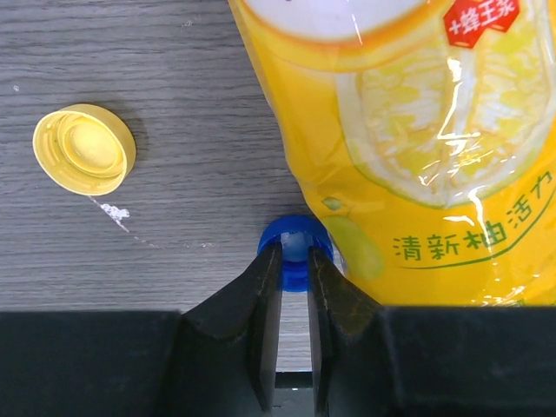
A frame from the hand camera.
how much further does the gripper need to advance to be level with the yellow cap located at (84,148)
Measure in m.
Approximately 0.021 meters.
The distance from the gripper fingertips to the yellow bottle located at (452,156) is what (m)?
Approximately 0.081 meters.
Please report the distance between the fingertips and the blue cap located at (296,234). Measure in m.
Approximately 0.011 meters.
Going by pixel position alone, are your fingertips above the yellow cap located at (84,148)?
No.
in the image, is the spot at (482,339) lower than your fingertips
Yes.
